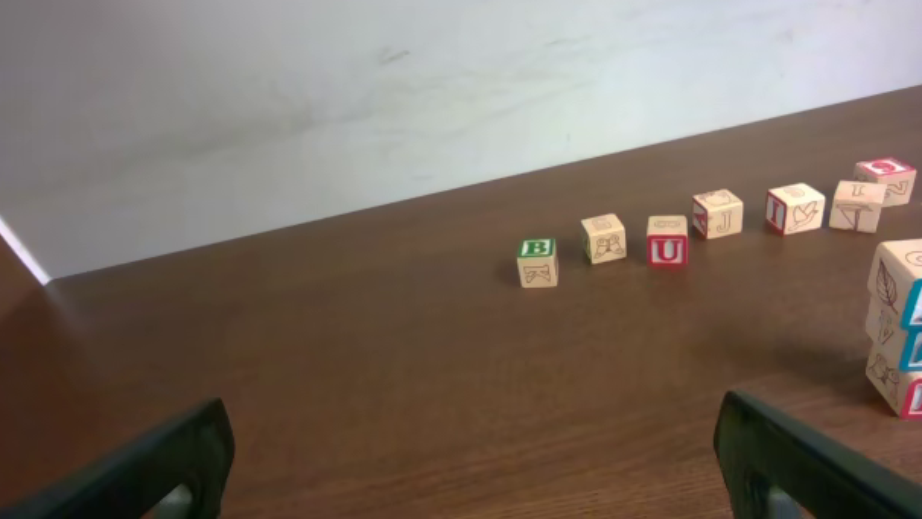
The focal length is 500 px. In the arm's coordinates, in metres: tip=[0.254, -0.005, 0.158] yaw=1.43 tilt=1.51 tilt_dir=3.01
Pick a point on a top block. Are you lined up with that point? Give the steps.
Top block: at (918, 265)
Spot straight below the gripper: below the picture
Offset right in the picture ≈ 0.189 m
Offset up in the picture ≈ 0.122 m
Picture right, in the arm's axes = (cos(yaw), sin(yaw)) = (cos(1.43), sin(1.43)) = (0.140, 0.990)
Picture up, in the arm's axes = (-sin(yaw), cos(yaw)) = (-0.990, 0.140)
Move = offset right × picture right + offset up × picture up = 0.189 × (0.140, 0.990) + 0.122 × (-0.990, 0.140) = (-0.094, 0.204) m
Goal = tip + move = (0.254, -0.005) + (-0.094, 0.204) = (0.160, 0.199) m
Distance to move = √((-0.094)² + 0.204²) = 0.225 m
Lined up (within 0.02 m)? 0.225 ≥ 0.02, so no
